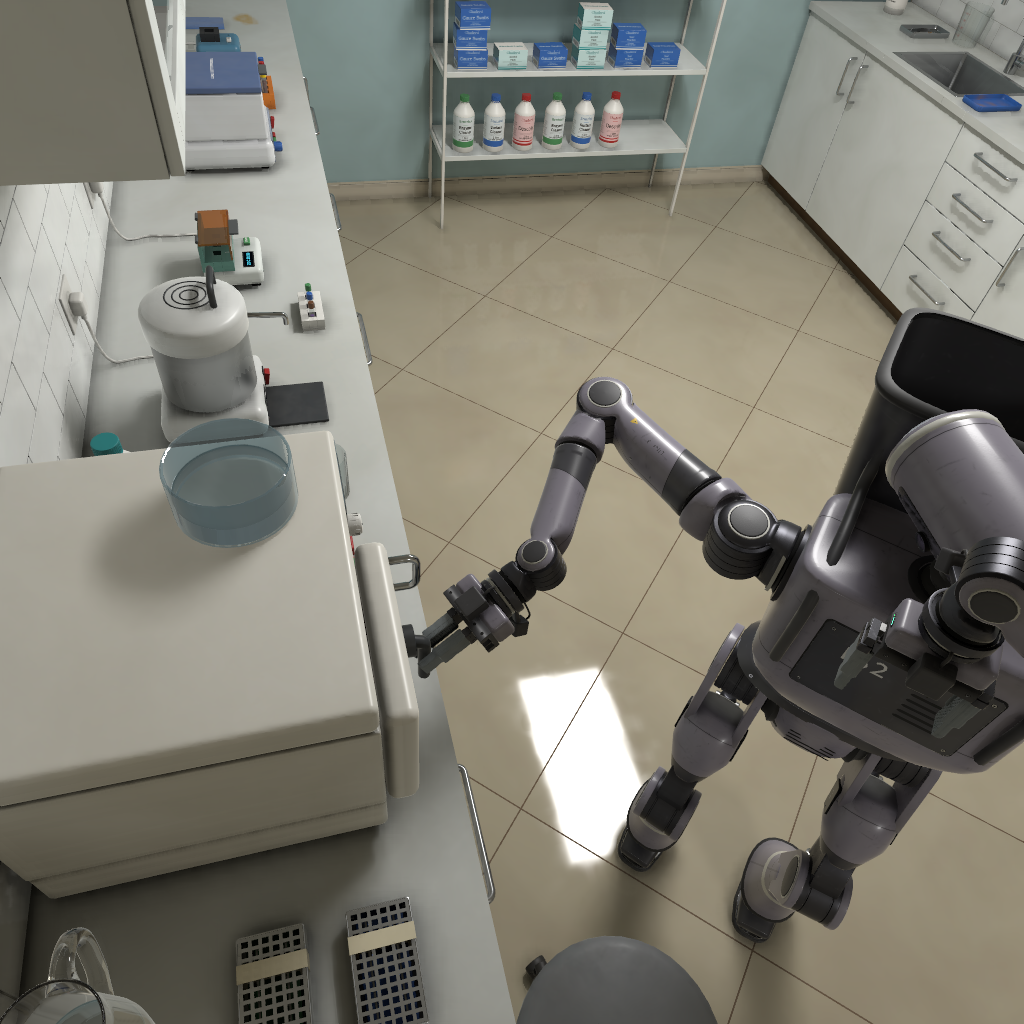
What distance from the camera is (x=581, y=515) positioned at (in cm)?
266.5

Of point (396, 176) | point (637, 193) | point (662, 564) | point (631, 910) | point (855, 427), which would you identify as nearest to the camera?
point (631, 910)

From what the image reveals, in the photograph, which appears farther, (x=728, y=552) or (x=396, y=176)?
(x=396, y=176)

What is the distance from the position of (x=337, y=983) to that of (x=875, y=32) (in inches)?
162.25

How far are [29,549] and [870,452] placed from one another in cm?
105.5

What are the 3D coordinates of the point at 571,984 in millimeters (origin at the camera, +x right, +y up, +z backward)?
(95, -752, -1262)

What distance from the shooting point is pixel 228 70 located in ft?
6.948

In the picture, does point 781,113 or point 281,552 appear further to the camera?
point 781,113

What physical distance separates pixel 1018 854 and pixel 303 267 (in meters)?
2.337

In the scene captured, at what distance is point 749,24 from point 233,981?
13.967 feet

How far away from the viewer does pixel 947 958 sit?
1857mm

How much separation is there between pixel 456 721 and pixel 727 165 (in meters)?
3.498

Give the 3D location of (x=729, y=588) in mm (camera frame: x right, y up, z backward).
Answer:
(690, -243, -2517)

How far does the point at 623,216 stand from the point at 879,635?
360.2cm

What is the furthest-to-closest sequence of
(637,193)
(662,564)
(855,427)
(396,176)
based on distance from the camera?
(637,193) > (396,176) > (855,427) > (662,564)

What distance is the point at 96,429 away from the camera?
152.4 cm

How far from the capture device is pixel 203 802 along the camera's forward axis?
2.893ft

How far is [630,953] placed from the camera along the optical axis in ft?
4.259

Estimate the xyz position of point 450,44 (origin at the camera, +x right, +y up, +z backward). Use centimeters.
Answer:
(-26.8, 203.8, -345.7)

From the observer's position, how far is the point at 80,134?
2.930 feet

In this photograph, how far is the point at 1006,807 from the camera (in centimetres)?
211.5

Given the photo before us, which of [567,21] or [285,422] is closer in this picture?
[285,422]

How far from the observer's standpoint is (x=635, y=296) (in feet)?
11.647
